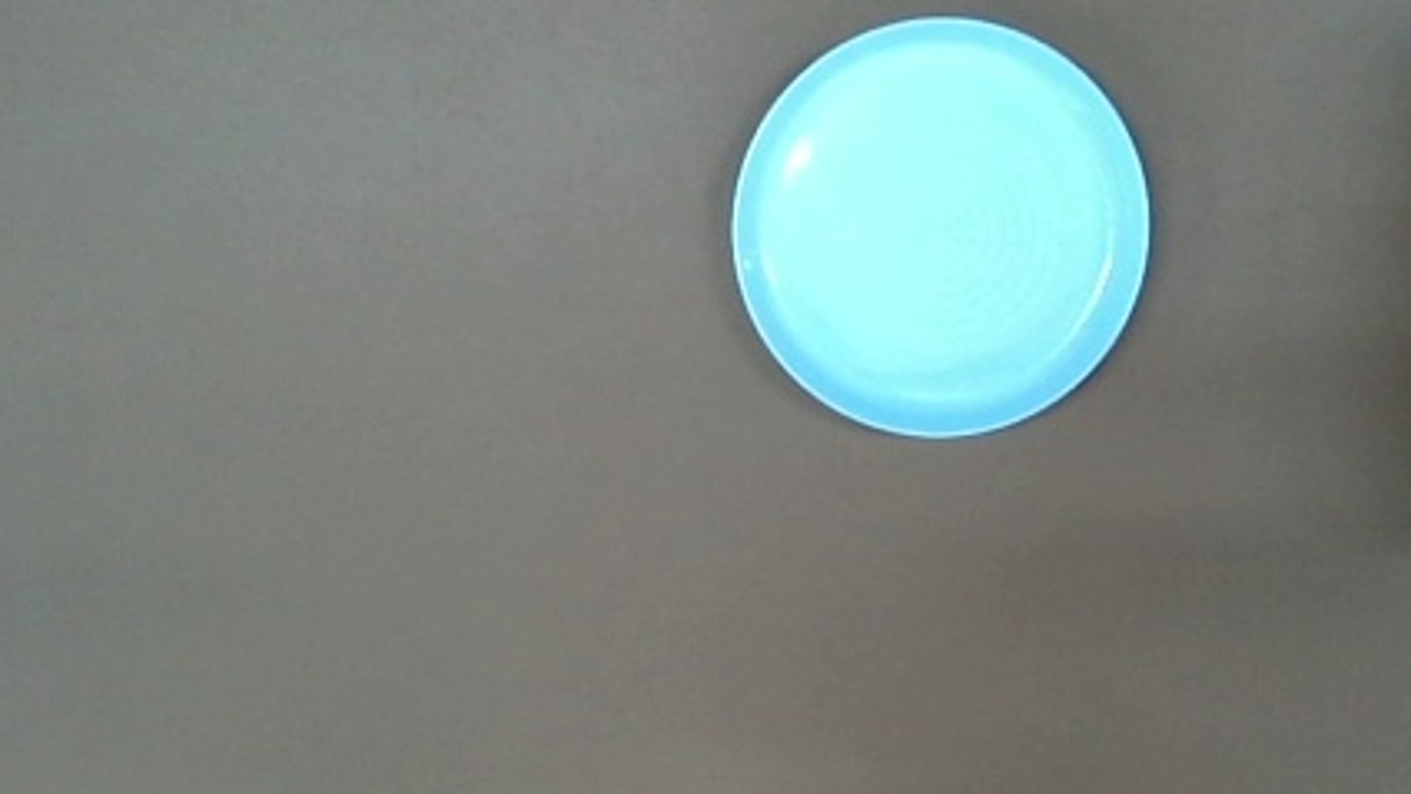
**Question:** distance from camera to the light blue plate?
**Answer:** ~0.583 m

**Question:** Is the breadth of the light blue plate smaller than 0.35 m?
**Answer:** yes

